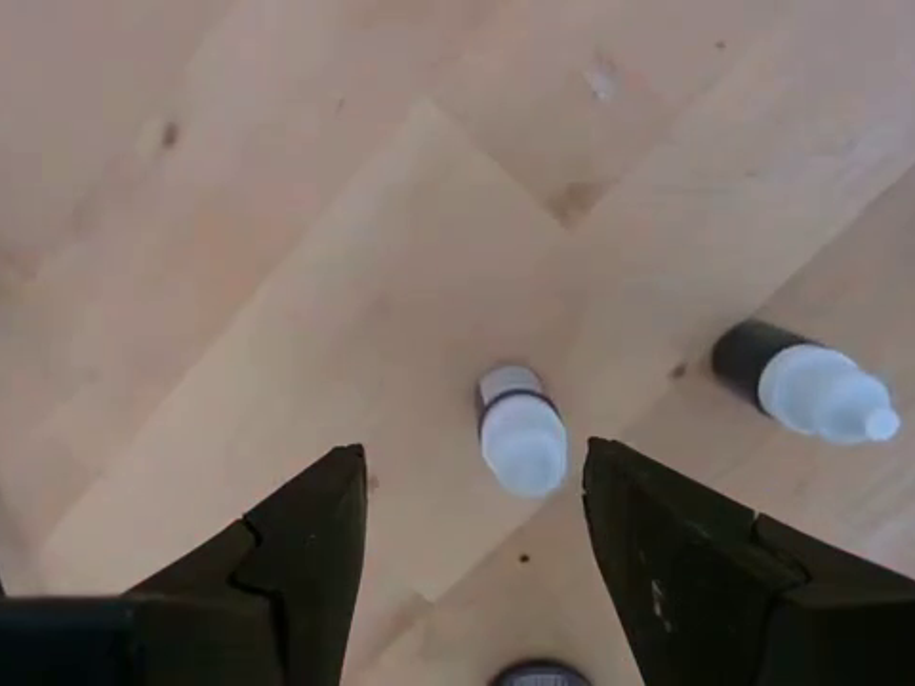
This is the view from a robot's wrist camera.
[request] Fingertips: closer than 50 mm to the tiny whitish bottle at (523, 429)? Write 1 for yes and 0 for no.
[reply] 1
